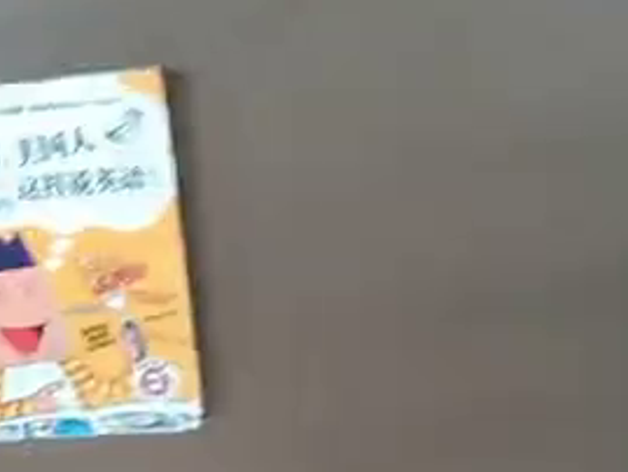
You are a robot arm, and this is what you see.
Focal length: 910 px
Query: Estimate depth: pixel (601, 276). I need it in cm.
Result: 62.1
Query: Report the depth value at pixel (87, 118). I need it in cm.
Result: 56.4
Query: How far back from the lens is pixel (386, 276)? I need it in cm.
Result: 61.8
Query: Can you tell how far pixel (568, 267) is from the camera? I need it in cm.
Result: 62.0
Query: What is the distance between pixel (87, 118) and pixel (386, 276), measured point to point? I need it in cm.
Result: 21.9
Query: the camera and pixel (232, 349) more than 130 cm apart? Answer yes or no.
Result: no
